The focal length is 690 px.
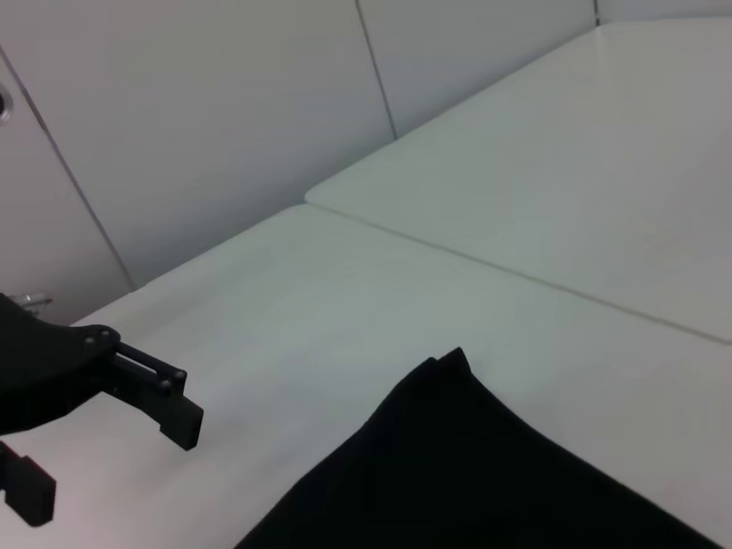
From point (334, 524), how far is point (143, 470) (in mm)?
175

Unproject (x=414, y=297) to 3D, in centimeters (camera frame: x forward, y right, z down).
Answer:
(57.0, 3.5, 1.8)

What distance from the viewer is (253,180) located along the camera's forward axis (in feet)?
2.851

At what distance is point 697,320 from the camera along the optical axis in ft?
1.461

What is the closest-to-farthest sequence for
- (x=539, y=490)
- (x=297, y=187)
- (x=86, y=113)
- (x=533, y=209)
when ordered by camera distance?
(x=539, y=490) → (x=533, y=209) → (x=86, y=113) → (x=297, y=187)

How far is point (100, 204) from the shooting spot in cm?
78.9

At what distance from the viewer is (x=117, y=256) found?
81.8 cm

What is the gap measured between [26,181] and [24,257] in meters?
0.086

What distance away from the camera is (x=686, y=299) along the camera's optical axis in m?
0.467

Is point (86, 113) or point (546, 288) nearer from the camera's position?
point (546, 288)

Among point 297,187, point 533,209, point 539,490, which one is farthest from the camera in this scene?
point 297,187

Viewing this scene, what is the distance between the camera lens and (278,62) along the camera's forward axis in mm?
834

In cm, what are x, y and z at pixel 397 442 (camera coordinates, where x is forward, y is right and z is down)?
(42.0, 1.5, 10.0)

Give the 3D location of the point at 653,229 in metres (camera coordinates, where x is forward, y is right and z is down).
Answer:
(0.550, 0.221, -0.037)

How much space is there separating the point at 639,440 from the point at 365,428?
160 millimetres

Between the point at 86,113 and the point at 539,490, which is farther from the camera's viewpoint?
the point at 86,113

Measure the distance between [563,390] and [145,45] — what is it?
1.921 feet

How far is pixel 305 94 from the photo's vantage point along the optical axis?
34.08 inches

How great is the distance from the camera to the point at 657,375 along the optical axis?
0.415m

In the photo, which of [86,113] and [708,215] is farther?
[86,113]

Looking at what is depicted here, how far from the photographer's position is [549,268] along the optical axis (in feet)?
1.798

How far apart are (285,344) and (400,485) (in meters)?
0.208

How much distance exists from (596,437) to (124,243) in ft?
2.003
